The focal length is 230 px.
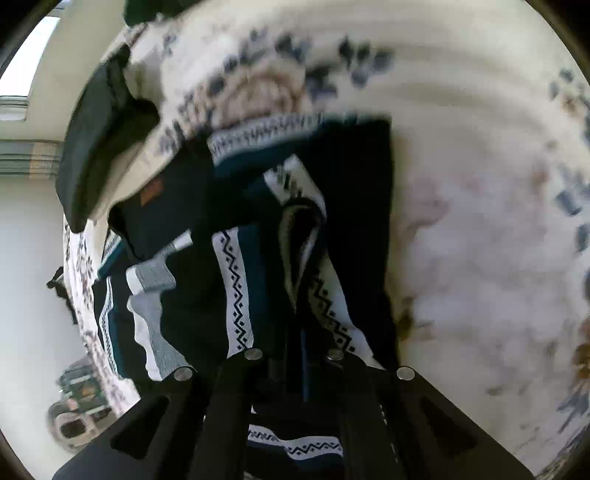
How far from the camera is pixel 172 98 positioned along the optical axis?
0.20 metres

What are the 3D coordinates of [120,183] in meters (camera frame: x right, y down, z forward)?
(-0.273, -0.101, 0.260)

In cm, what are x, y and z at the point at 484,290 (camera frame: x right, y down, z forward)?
(10.9, 2.4, 9.9)

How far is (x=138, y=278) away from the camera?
0.20 metres

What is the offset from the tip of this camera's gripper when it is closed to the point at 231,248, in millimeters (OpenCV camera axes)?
(-41, -37, 0)

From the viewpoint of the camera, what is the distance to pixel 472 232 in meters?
0.10

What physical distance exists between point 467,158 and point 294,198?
10.7 cm

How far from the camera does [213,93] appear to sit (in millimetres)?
170

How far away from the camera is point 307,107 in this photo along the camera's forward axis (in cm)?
13.7

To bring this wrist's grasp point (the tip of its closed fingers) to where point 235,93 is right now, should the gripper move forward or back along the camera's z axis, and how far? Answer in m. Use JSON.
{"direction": "forward", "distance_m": 0.031}

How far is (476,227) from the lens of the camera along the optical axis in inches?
3.94

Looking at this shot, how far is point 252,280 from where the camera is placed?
0.421 ft

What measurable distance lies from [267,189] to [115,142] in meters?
0.23

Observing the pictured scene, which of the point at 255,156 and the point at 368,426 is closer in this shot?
the point at 368,426

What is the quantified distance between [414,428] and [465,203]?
0.12 metres

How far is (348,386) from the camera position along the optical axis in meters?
0.06

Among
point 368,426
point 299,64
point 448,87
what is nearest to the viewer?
point 368,426

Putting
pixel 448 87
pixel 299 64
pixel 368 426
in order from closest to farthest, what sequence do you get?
pixel 368 426 → pixel 448 87 → pixel 299 64

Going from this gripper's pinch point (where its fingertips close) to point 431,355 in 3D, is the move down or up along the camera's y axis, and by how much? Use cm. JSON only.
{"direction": "down", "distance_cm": 3.0}

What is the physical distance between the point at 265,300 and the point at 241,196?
68mm

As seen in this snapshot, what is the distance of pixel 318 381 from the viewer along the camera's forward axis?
0.07m

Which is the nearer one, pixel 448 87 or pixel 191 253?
pixel 448 87

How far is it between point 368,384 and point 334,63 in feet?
0.63

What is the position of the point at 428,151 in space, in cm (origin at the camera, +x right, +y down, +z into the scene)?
(7.6, -5.8, 10.9)

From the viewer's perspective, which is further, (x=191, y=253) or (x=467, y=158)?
(x=191, y=253)

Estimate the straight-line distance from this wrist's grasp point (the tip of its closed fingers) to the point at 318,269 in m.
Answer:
0.03

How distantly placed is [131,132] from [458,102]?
1.051 ft
